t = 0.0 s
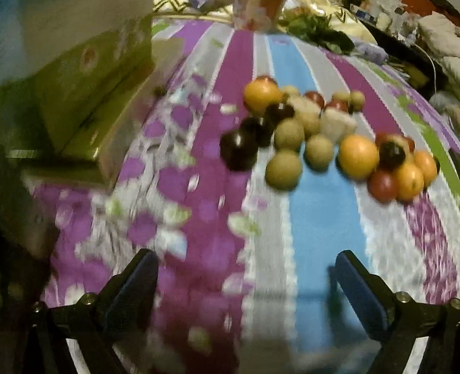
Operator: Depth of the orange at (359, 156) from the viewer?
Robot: approximately 14.5 centimetres
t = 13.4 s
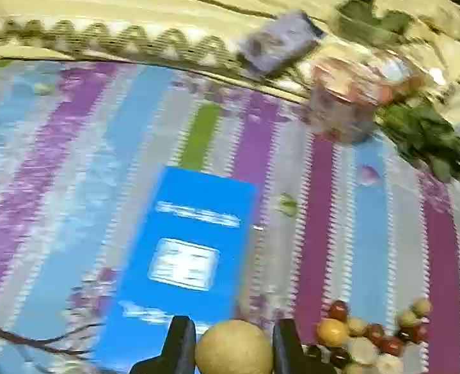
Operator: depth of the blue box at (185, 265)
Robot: approximately 27.0 centimetres
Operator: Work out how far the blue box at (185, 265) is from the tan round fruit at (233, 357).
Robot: approximately 16.9 centimetres
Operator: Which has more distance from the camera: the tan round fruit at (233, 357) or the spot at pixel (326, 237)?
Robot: the spot at pixel (326, 237)
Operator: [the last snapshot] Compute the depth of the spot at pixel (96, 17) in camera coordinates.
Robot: approximately 69.2 centimetres
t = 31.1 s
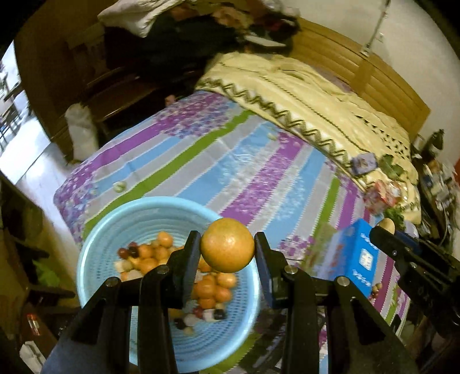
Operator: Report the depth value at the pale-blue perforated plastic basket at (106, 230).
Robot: approximately 29.1 centimetres
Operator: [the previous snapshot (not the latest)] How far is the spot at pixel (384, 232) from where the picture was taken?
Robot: approximately 53.7 centimetres
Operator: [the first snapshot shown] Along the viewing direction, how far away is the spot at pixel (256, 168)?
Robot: approximately 15.6 centimetres
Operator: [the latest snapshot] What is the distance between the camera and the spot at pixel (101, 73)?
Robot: approximately 74.9 centimetres
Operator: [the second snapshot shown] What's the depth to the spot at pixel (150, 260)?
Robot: approximately 26.8 centimetres
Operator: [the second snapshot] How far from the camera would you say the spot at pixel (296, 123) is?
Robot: approximately 66.1 centimetres
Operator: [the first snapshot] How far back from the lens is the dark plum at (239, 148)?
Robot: approximately 14.1 centimetres
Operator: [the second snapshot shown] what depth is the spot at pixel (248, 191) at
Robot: approximately 31.9 centimetres
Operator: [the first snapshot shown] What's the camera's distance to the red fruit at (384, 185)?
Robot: approximately 14.4 centimetres
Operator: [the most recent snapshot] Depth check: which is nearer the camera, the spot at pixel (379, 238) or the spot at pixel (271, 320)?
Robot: the spot at pixel (379, 238)
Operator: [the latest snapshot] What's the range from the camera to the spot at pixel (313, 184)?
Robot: approximately 57.1 centimetres
